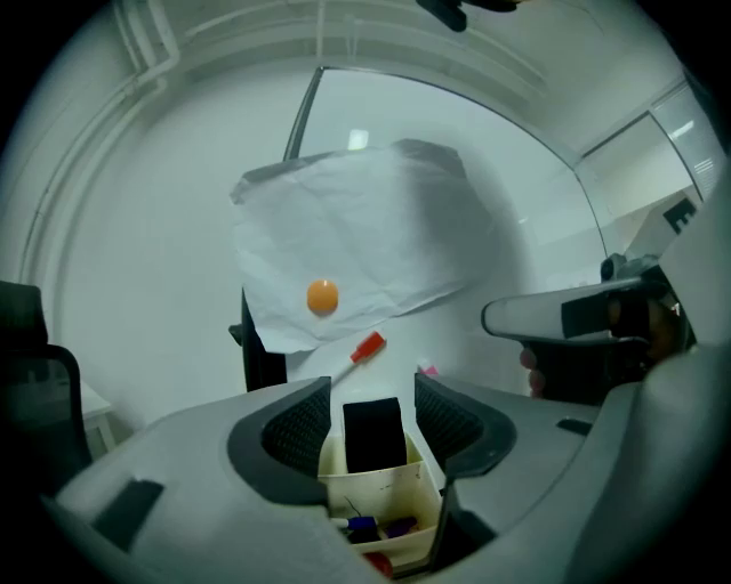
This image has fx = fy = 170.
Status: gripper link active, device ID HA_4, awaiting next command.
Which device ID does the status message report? The status message reports device ID HA_4.
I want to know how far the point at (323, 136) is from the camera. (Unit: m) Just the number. 0.190
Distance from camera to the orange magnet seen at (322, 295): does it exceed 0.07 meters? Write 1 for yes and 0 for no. 1
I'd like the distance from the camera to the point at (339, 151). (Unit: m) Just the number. 0.178
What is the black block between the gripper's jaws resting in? The black block is in the cream-coloured box.
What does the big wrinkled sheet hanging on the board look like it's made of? It looks like it is made of paper.
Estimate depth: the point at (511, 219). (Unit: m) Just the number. 0.216
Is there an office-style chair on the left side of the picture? Yes, a dark chair is partly visible on the left.
